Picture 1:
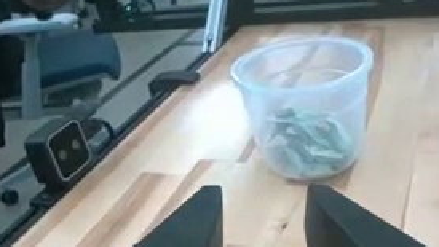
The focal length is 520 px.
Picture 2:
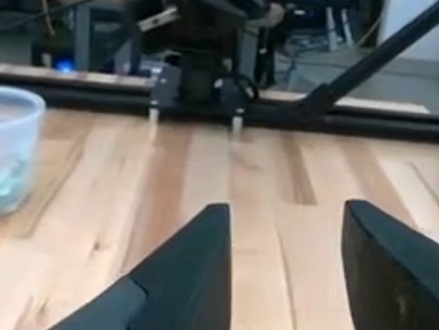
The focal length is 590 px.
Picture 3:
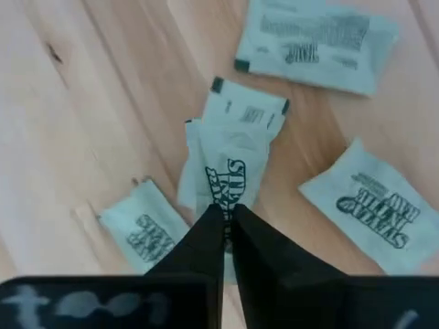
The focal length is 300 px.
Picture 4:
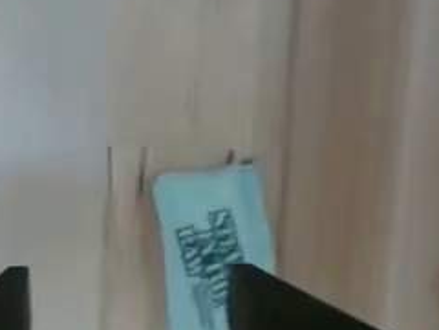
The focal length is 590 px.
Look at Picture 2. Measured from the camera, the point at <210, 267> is 0.3 ft away.
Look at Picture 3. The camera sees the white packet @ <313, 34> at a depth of 0.4 ft.
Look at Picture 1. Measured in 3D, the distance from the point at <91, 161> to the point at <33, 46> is 4.3 ft.
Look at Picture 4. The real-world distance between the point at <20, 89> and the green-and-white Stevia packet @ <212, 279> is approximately 0.3 ft.
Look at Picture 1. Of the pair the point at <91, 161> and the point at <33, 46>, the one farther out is the point at <33, 46>.
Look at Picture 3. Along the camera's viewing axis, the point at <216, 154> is 0.4 ft out.
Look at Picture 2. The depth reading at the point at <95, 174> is 1.9 ft.
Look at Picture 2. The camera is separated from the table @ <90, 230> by 1.6 ft.
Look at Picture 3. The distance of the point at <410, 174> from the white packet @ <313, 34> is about 0.2 ft.
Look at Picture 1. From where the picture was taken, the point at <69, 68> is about 5.6 ft away.
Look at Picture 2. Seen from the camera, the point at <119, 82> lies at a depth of 2.9 ft.
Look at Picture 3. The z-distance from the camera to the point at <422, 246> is 0.4 ft.
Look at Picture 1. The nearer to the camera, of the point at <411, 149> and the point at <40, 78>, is the point at <411, 149>.
